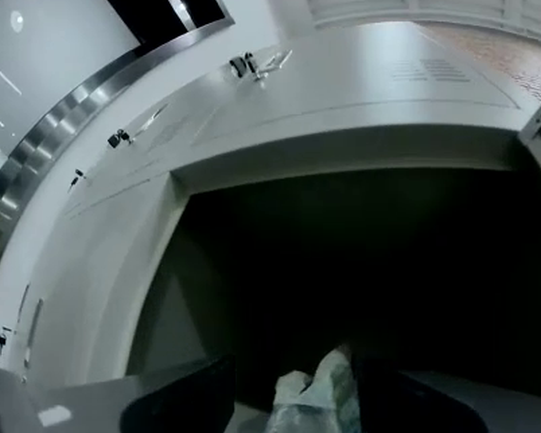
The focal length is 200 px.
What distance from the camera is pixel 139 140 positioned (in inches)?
13.05

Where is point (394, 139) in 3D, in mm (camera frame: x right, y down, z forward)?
(68, -47, 103)

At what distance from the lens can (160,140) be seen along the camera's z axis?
255 millimetres

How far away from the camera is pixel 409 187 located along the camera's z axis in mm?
118

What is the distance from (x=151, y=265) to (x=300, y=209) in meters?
0.124

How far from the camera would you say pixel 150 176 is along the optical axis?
0.192 m

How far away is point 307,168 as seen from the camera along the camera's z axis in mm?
132

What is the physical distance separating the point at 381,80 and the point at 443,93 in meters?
0.051

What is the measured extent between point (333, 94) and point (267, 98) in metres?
0.067

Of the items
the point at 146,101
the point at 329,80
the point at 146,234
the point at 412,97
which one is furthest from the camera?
the point at 146,101

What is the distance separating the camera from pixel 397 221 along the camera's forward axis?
14.8cm

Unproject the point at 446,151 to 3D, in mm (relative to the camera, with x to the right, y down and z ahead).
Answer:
(97, -43, 92)

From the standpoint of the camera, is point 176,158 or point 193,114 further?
point 193,114

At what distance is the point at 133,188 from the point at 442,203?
0.894 feet

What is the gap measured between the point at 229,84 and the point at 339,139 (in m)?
0.258

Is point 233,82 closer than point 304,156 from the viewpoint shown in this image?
No

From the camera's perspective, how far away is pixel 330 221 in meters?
0.172

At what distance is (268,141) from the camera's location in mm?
134

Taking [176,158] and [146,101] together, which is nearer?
[176,158]

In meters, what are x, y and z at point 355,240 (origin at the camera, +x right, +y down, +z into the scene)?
(0.084, 0.021, 0.188)

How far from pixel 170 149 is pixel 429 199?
9.53 inches

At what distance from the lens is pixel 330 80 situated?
170 mm

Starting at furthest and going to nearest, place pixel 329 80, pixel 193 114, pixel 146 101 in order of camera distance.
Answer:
pixel 146 101 → pixel 193 114 → pixel 329 80
